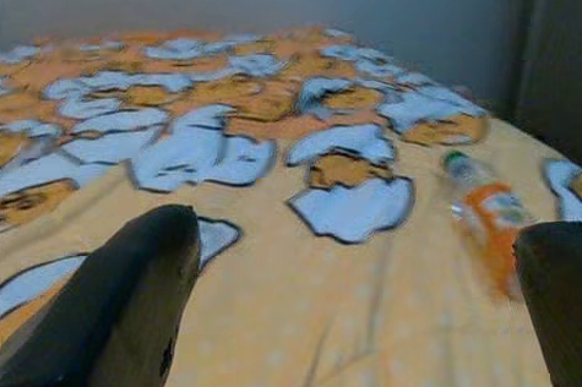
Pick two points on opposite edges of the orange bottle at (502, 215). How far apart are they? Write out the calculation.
True size ≈ 4.7 cm
Endpoints: (470, 234), (521, 205)
Size in the image = sqrt((521 - 470)^2 + (234 - 205)^2) = 59 px
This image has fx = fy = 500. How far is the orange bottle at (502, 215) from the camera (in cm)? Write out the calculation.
Distance from the camera = focal length * true size / size in the image = 500 * 4.7 / 59 = 39.8 cm
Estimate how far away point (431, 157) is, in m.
0.563
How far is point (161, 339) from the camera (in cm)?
8.2
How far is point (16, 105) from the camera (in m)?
0.800
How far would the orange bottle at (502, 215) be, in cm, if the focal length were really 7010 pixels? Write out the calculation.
Distance from the camera = focal length * true size / size in the image = 7010 * 4.7 / 59 = 558.4 cm
